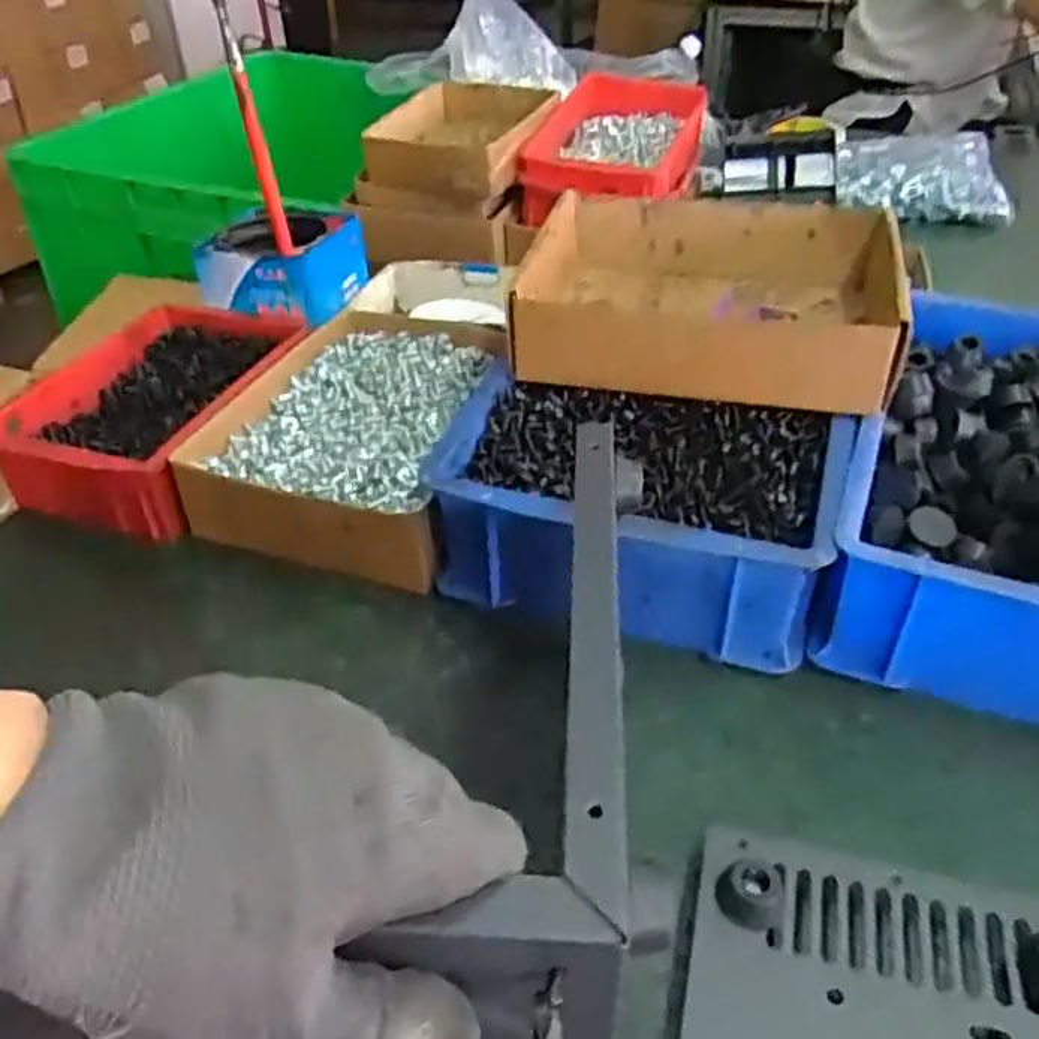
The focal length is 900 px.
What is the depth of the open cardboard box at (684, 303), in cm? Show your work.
Edges: (510, 283), (910, 316)
Real span: about 25.6 cm
Span in the image = sqrt((910 - 510)^2 + (316 - 283)^2) = 401 px
Distance = focal length * real span / span in the image = 900 * 25.6 / 401 = 57.5 cm
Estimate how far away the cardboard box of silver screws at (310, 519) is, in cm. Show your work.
Edges: (170, 462), (432, 530)
Real span: about 17.3 cm
Span in the image = sqrt((432 - 170)^2 + (530 - 462)^2) = 271 px
Distance = focal length * real span / span in the image = 900 * 17.3 / 271 = 57.5 cm
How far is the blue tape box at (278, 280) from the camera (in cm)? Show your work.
Edges: (194, 267), (369, 267)
Real span: about 13.1 cm
Span in the image = 369 - 194 = 175 px
Distance = focal length * real span / span in the image = 900 * 13.1 / 175 = 67.4 cm
